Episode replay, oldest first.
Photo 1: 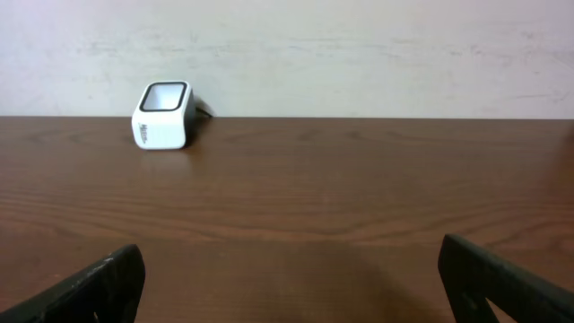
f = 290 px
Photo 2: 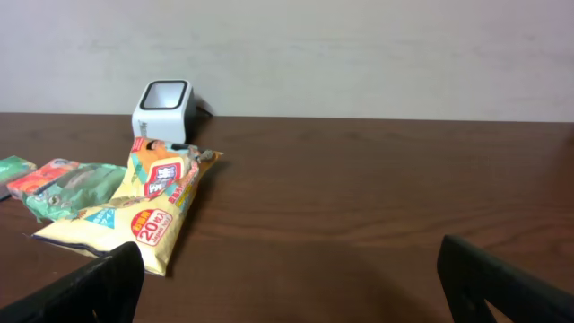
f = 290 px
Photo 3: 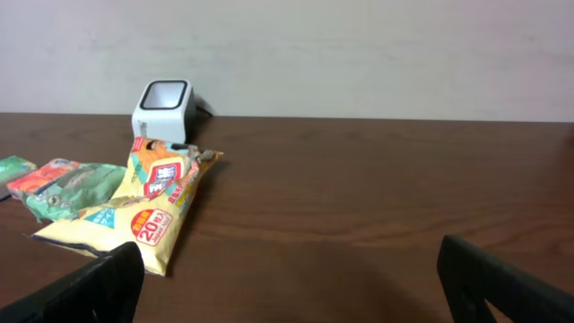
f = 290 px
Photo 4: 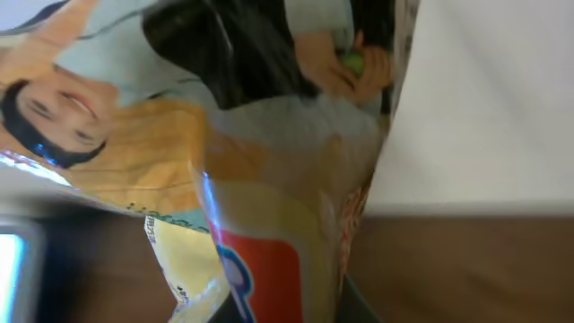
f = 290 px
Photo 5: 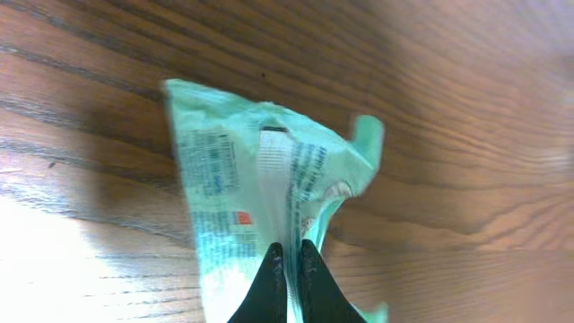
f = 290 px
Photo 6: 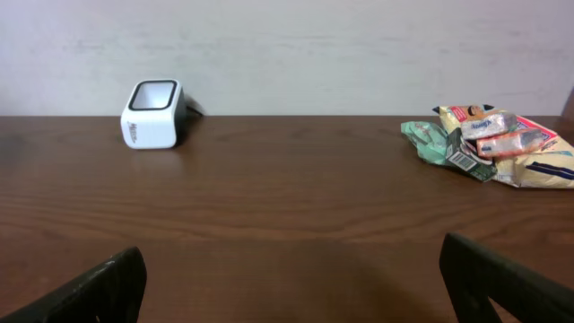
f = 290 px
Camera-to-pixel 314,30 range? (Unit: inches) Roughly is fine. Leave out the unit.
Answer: 21
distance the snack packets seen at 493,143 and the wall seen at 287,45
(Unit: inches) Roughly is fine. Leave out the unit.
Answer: 15
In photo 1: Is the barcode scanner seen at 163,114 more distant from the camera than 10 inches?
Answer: Yes
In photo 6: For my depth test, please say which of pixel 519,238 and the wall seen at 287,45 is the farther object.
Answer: wall seen at 287,45
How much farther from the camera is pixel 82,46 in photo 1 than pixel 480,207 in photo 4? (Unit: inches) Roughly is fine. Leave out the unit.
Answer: 9
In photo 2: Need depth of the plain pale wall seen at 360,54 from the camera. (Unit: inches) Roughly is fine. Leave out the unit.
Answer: 22
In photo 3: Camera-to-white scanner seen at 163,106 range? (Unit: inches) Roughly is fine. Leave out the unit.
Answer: 20
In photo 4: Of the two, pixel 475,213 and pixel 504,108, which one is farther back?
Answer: pixel 475,213
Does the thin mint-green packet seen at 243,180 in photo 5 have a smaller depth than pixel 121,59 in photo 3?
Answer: Yes
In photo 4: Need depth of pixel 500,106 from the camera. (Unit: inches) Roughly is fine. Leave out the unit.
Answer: 9
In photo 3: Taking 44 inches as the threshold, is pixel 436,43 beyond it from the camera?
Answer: No
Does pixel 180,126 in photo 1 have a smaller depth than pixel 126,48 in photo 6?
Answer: Yes
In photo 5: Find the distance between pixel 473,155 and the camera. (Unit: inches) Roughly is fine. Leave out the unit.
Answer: 9
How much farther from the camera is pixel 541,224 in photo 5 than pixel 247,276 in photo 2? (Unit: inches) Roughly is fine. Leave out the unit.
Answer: 2
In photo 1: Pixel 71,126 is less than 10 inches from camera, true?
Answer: No
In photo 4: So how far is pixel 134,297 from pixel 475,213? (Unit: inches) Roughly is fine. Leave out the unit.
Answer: 15
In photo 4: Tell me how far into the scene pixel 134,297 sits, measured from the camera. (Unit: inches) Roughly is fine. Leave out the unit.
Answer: 10
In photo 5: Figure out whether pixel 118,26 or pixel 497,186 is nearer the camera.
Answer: pixel 118,26
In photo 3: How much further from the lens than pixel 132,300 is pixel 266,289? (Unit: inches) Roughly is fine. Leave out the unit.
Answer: 7
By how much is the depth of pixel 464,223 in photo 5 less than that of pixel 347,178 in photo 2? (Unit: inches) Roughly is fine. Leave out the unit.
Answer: 7
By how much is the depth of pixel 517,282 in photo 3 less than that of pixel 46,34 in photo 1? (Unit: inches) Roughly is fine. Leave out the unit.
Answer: 20
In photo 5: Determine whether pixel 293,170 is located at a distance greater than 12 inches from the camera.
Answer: No
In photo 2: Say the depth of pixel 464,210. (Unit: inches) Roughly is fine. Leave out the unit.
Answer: 14
